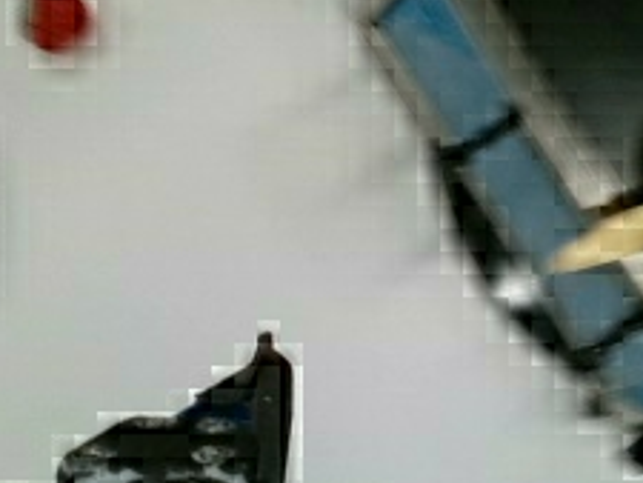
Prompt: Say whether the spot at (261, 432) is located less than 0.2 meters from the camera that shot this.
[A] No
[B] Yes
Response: [B] Yes

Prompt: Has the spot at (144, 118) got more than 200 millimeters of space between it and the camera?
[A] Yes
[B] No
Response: [A] Yes

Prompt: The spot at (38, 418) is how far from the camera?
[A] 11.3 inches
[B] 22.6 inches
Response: [B] 22.6 inches

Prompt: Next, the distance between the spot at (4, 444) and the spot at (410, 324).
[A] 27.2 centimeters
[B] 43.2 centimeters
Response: [A] 27.2 centimeters

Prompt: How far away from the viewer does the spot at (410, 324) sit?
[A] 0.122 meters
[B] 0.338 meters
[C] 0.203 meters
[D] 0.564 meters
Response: [D] 0.564 meters

